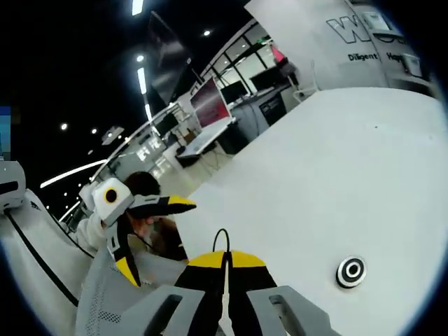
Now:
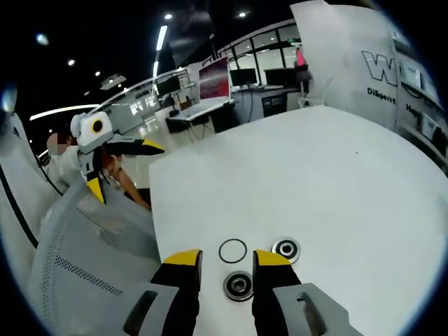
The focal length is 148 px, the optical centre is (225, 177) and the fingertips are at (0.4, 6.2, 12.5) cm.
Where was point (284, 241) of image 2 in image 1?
[349, 260]
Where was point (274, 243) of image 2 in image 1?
[338, 267]
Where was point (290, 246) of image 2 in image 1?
[357, 265]
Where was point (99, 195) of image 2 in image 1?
[129, 278]
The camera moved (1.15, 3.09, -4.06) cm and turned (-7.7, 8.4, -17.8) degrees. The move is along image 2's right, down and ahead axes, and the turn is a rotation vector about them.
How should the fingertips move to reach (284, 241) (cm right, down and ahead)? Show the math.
In image 1: (349, 260)
Lens distortion: too large to triangulate
Depth ~ 18.5 cm
Right of the camera ~ 8.3 cm
Down from the camera ~ 9.0 cm
Offset = (right, down, depth) - fingertips = (8.3, 9.0, 18.5) - (0.4, 6.2, 12.5) = (7.9, 2.8, 6.0) cm
Between the fingers? no
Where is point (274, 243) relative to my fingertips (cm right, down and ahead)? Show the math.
In image 1: (338, 267)
Lens distortion: too large to triangulate
Depth ~ 18.7 cm
Right of the camera ~ 6.8 cm
Down from the camera ~ 9.3 cm
Offset = (right, down, depth) - fingertips = (6.8, 9.3, 18.7) - (0.4, 6.2, 12.5) = (6.4, 3.1, 6.2) cm
Between the fingers? no
